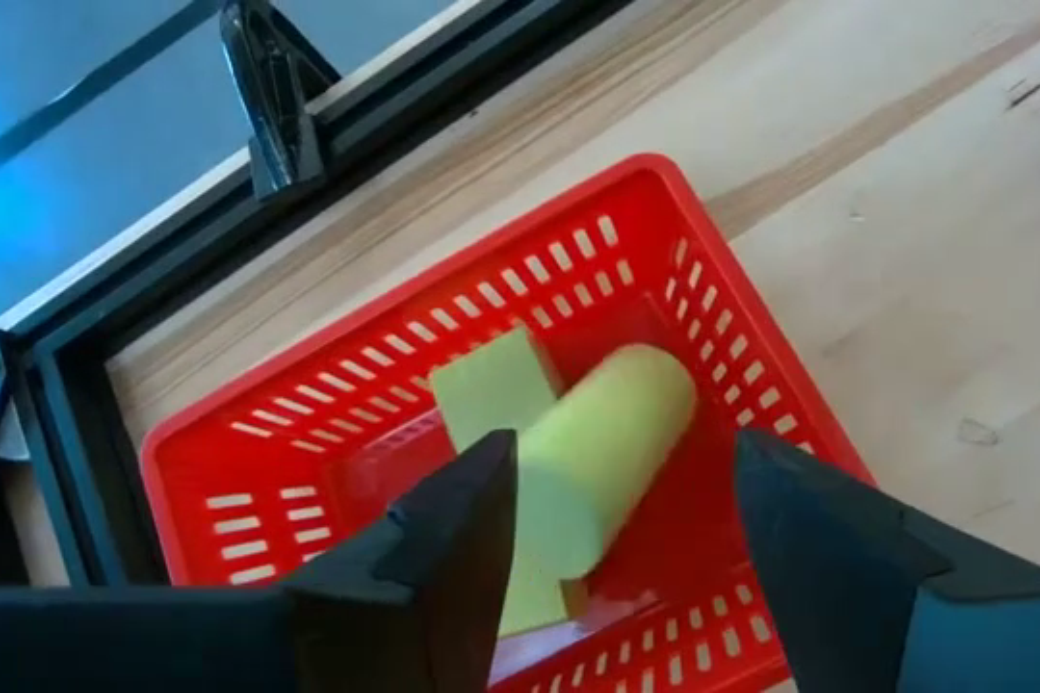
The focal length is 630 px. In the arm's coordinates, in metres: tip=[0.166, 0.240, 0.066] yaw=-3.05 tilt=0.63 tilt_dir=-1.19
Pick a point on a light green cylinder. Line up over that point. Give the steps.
Light green cylinder: pixel (601, 453)
Going straight down, the gripper lands at: (657, 476)
Offset right in the picture ≈ -0.012 m
Offset up in the picture ≈ 0.004 m
Picture right, in the arm's axes = (cos(yaw), sin(yaw)) = (cos(-3.05), sin(-3.05)) = (-0.996, -0.091)
Picture up, in the arm's axes = (-sin(yaw), cos(yaw)) = (0.091, -0.996)
Move = offset right × picture right + offset up × picture up = -0.012 × (-0.996, -0.091) + 0.004 × (0.091, -0.996) = (0.012, -0.003) m
Goal = tip + move = (0.166, 0.240) + (0.012, -0.003) = (0.178, 0.237) m
Distance to move = √(0.012² + (-0.003)²) = 0.012 m
Lined up before moving (within 0.02 m)? 0.012 < 0.02, so yes
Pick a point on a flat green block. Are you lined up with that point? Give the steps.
Flat green block: pixel (486, 385)
Going straight down, the gripper lands at: (657, 476)
Offset right in the picture ≈ -0.045 m
Offset up in the picture ≈ 0.024 m
Picture right, in the arm's axes = (cos(yaw), sin(yaw)) = (cos(-3.05), sin(-3.05)) = (-0.996, -0.091)
Picture up, in the arm's axes = (-sin(yaw), cos(yaw)) = (0.091, -0.996)
Move = offset right × picture right + offset up × picture up = -0.045 × (-0.996, -0.091) + 0.024 × (0.091, -0.996) = (0.047, -0.020) m
Goal = tip + move = (0.166, 0.240) + (0.047, -0.020) = (0.213, 0.220) m
Distance to move = √(0.047² + (-0.020)²) = 0.051 m
Lined up (within 0.02 m)? 0.051 ≥ 0.02, so no
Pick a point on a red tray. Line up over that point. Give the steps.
Red tray: pixel (303, 416)
Going straight down, the gripper lands at: (657, 476)
Offset right in the picture ≈ -0.101 m
Offset up in the picture ≈ 0.017 m
Picture right, in the arm's axes = (cos(yaw), sin(yaw)) = (cos(-3.05), sin(-3.05)) = (-0.996, -0.091)
Picture up, in the arm's axes = (-sin(yaw), cos(yaw)) = (0.091, -0.996)
Move = offset right × picture right + offset up × picture up = -0.101 × (-0.996, -0.091) + 0.017 × (0.091, -0.996) = (0.102, -0.008) m
Goal = tip + move = (0.166, 0.240) + (0.102, -0.008) = (0.268, 0.232) m
Distance to move = √(0.102² + (-0.008)²) = 0.102 m
Lined up before moving (within 0.02 m)? 0.102 ≥ 0.02, so no
